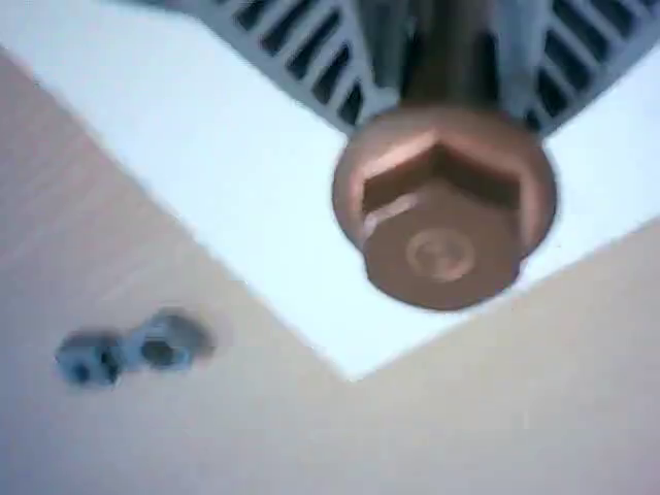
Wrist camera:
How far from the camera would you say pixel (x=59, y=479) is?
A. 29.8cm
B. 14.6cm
A
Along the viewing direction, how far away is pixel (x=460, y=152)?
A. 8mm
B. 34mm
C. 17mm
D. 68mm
D
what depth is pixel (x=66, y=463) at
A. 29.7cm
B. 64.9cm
A
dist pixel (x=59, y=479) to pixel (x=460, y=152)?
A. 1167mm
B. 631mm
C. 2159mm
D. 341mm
D
